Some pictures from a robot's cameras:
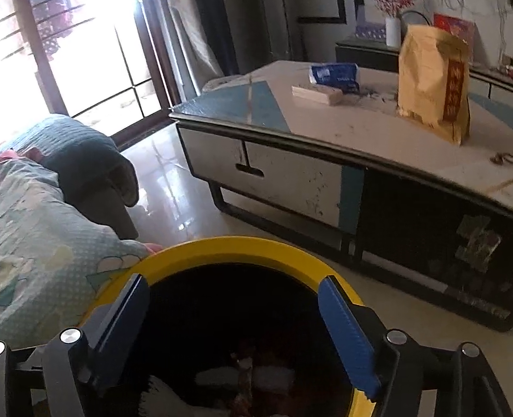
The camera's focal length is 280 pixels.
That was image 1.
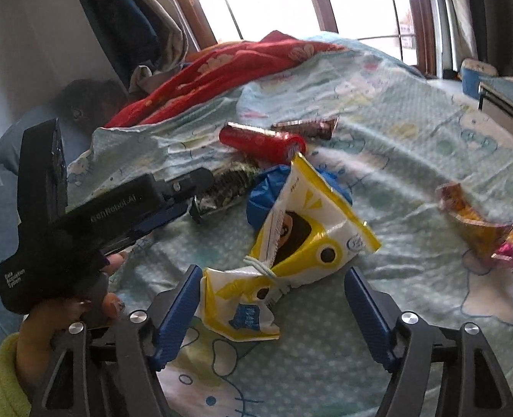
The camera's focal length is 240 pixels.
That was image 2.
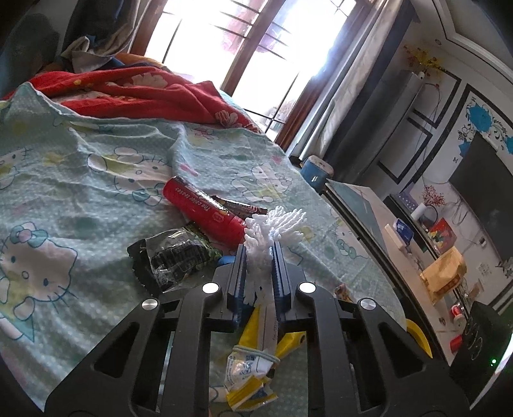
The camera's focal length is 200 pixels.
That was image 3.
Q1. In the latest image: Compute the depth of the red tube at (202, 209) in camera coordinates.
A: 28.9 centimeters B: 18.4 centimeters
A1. B

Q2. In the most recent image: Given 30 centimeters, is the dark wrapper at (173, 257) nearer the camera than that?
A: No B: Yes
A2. B

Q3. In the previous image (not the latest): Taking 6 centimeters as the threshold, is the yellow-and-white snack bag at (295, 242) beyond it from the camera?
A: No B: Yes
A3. B

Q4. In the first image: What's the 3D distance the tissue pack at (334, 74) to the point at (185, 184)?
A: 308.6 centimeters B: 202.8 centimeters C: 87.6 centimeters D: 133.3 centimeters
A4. C

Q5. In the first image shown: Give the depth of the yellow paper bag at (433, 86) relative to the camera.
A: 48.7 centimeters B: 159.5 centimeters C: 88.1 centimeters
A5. A

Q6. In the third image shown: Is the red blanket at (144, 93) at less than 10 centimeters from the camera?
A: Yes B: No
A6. B

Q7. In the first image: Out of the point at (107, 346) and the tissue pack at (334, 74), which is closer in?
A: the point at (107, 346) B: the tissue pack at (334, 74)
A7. A

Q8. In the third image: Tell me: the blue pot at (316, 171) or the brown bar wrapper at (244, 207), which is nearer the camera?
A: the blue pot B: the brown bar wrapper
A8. B

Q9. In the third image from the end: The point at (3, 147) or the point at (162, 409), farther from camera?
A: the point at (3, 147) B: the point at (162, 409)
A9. A

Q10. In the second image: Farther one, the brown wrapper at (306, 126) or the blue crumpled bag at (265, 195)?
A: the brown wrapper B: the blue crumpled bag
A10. A

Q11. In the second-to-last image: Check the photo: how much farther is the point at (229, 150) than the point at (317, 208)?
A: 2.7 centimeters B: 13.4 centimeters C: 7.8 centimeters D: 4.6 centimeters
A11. B

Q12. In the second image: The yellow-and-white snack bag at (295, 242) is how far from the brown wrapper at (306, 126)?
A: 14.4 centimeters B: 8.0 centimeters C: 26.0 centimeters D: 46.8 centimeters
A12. A

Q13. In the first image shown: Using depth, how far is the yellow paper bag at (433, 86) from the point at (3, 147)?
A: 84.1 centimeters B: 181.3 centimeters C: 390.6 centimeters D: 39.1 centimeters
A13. B

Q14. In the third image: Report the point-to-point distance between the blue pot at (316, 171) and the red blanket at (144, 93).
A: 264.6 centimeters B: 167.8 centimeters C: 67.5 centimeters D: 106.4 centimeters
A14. B

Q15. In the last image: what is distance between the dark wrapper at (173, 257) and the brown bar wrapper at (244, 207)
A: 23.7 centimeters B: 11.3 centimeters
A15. B

